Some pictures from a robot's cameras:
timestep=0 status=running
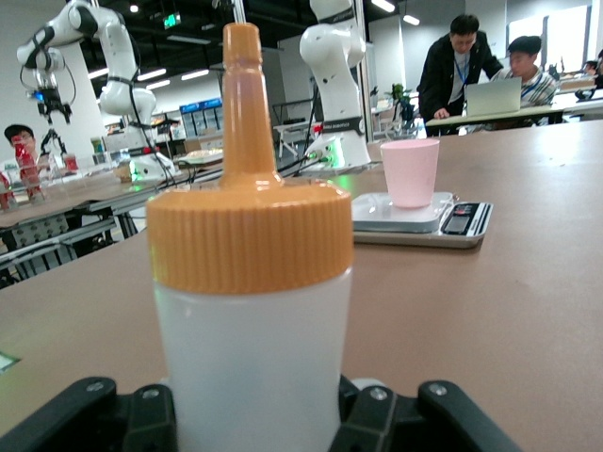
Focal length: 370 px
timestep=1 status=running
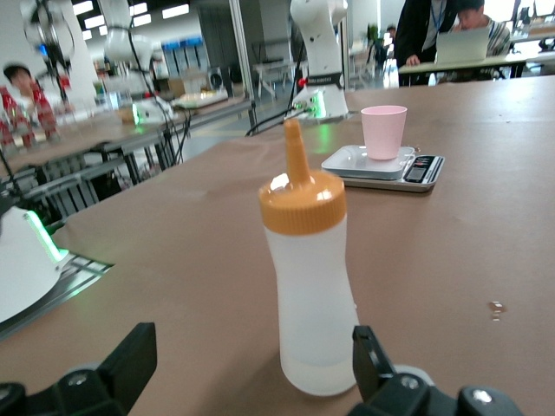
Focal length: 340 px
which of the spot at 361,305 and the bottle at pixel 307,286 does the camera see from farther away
the spot at 361,305
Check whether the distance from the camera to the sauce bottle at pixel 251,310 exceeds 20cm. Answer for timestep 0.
no
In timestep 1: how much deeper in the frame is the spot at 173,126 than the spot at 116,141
22.0cm
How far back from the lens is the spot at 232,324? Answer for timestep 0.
7.4cm
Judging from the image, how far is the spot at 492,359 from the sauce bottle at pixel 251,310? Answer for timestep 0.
24.0cm
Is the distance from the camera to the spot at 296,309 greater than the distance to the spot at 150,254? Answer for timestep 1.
no
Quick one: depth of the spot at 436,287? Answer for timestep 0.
35.7cm
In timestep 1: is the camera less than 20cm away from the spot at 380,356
yes
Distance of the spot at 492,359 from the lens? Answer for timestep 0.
25.2cm
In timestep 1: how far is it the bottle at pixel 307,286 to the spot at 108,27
173.5cm
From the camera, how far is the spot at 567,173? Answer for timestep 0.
69.0cm
